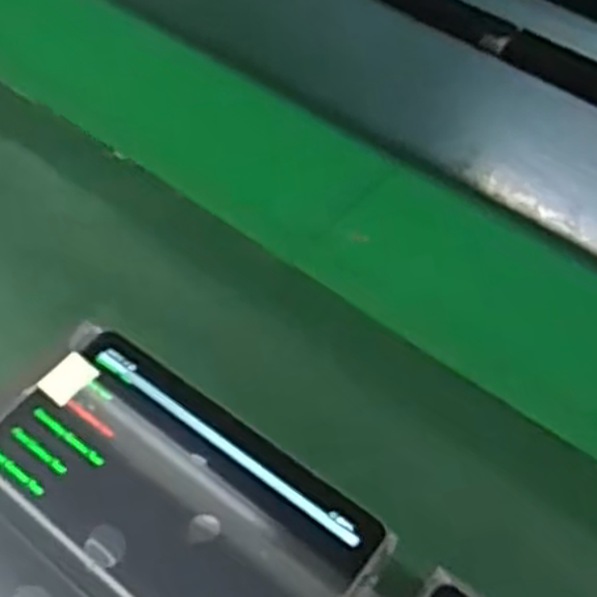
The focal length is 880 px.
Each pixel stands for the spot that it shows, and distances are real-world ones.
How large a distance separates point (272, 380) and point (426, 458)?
0.09 metres

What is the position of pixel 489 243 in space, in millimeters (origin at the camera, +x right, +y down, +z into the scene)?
(114, -33, 540)

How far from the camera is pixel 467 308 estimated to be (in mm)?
511

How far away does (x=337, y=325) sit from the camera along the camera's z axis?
500 mm

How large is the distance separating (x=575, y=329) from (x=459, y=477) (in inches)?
4.64

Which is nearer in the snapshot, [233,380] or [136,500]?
[136,500]

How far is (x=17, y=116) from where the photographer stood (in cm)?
57.1

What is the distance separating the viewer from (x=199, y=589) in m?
0.36

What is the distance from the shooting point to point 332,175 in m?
0.57

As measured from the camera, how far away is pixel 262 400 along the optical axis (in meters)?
0.47

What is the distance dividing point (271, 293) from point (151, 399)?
4.89 inches

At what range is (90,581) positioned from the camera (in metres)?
0.35

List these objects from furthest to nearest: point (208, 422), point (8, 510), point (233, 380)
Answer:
point (233, 380) > point (208, 422) > point (8, 510)

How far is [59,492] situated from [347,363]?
0.17m

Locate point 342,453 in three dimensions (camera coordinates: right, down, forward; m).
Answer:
(0.021, 0.076, 0.447)

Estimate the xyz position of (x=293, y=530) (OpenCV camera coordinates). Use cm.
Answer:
(-0.3, 9.7, 37.8)

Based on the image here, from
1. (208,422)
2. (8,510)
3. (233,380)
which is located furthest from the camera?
(233,380)

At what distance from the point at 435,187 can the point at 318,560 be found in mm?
287

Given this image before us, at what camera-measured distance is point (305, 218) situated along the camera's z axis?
54.6cm

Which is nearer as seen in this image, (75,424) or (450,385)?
(75,424)

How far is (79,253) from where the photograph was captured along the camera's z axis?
51.6 cm
